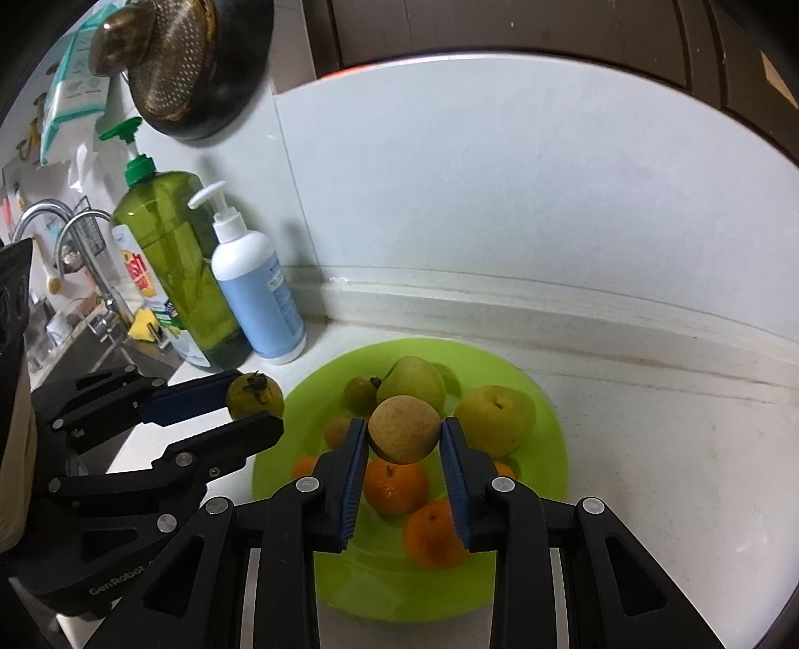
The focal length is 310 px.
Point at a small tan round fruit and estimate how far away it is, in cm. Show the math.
Position in the image: (403, 427)
Endpoints: (368, 429), (439, 429)
Size in pixels = 439 - 368 = 71 px
Actual size ≈ 2.7 cm
Distance = focal length · actual size / size in pixels = 310 · 2.7 / 71 = 11.8 cm
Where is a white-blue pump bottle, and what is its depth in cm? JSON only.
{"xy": [245, 264], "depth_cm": 22.2}
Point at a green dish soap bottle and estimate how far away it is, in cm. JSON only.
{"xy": [168, 242], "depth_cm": 20.1}
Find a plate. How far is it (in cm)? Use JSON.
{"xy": [373, 580], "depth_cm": 14.1}
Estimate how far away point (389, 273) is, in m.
0.293
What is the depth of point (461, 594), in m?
0.126
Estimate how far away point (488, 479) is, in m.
0.082
